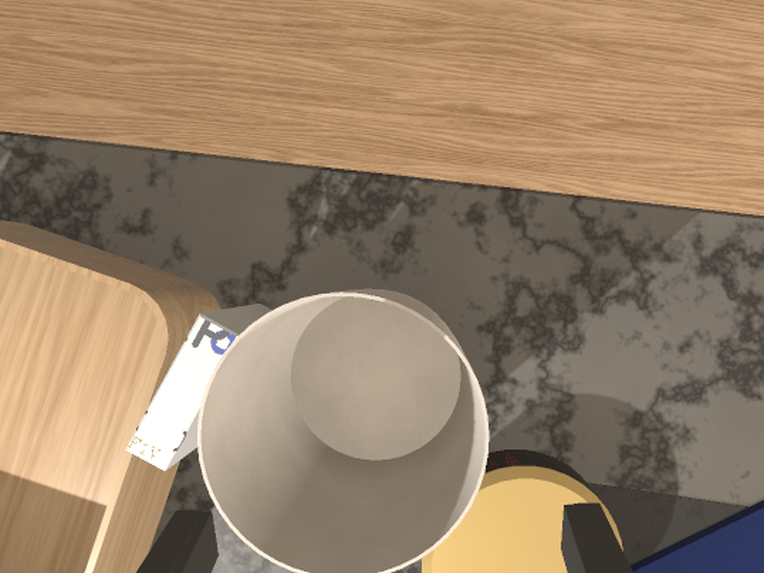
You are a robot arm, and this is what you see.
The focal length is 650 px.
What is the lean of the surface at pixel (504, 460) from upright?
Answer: About 0 deg.
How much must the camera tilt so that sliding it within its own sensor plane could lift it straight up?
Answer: About 86 deg.
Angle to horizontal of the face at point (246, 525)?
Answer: About 90 deg.
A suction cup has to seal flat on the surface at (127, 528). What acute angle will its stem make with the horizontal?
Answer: About 0 deg.
